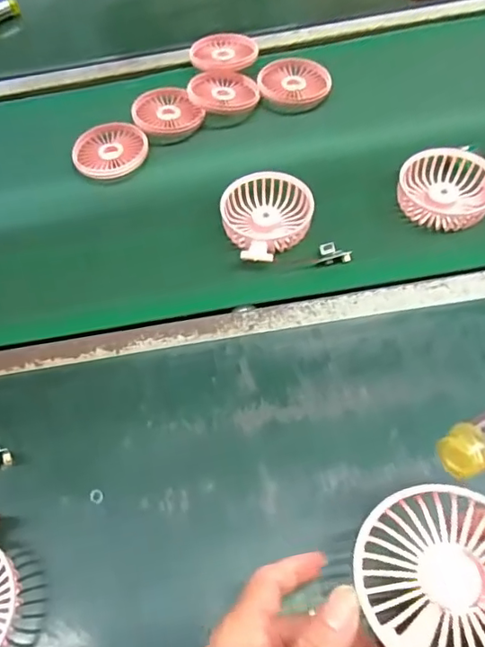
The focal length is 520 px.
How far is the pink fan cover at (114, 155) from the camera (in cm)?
62.1
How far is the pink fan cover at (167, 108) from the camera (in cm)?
63.8
